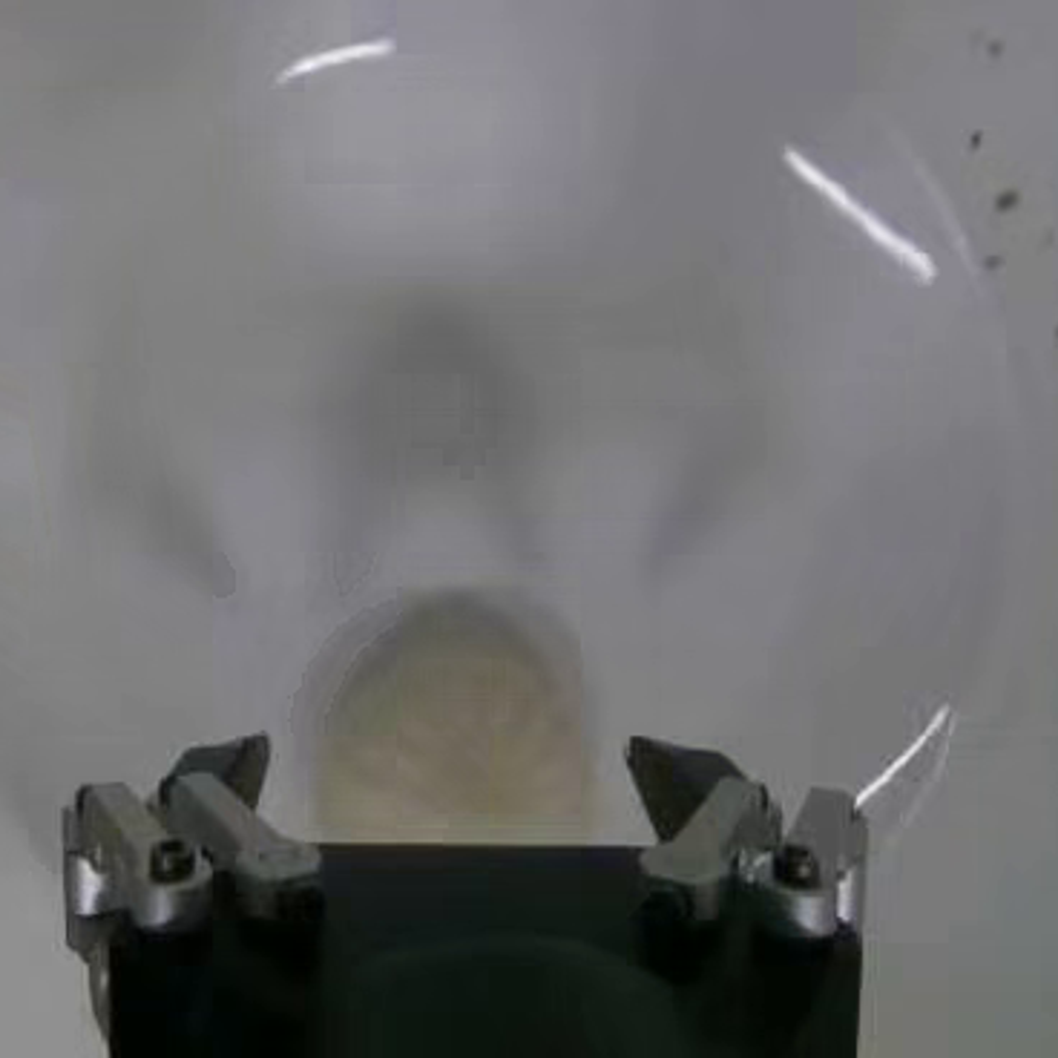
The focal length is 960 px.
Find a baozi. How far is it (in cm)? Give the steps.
Location: (447, 720)
Opposite edges: (323, 721), (582, 721)
Span in the image = 582 - 323 = 259 px
True span ≈ 7.9 cm
Depth = focal length · true span / span in the image = 960 · 7.9 / 259 = 29.3 cm
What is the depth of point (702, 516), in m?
0.296
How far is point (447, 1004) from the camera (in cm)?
12.7
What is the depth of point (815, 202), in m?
0.287
